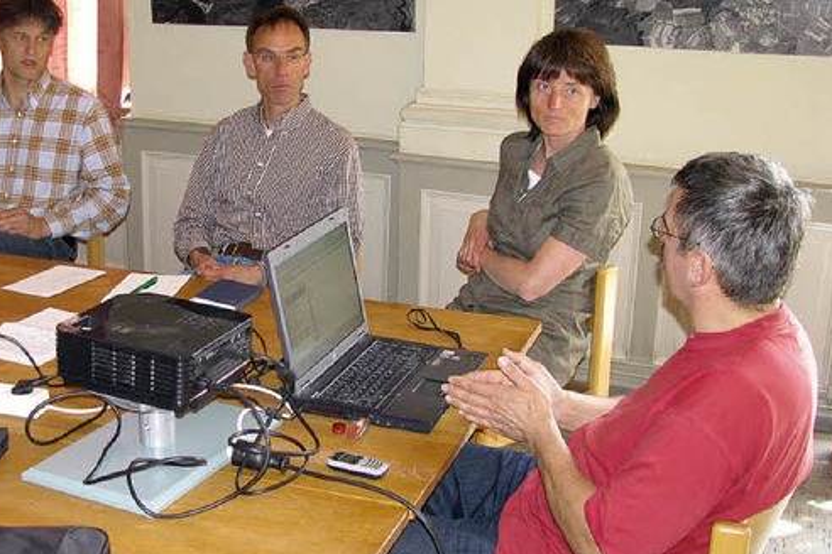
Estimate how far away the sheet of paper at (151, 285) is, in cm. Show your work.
Edge pixels: (101, 299), (190, 276)
Physical size ~ 21.3 cm
Size in pixels = sqrt((190 - 101)**2 + (299 - 276)**2) = 92 px
Focal length ~ 1140 px
Depth = focal length * physical size / size in pixels = 1140 * 21.3 / 92 = 263.9 cm
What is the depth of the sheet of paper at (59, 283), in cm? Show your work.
Edge pixels: (2, 288), (105, 271)
Physical size ~ 24.6 cm
Size in pixels = sqrt((105 - 2)**2 + (288 - 271)**2) = 104 px
Depth = focal length * physical size / size in pixels = 1140 * 24.6 / 104 = 269.7 cm
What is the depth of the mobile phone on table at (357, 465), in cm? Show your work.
Edge pixels: (328, 457), (387, 472)
Physical size ~ 9.3 cm
Size in pixels = sqrt((387 - 328)**2 + (472 - 457)**2) = 61 px
Depth = focal length * physical size / size in pixels = 1140 * 9.3 / 61 = 173.8 cm
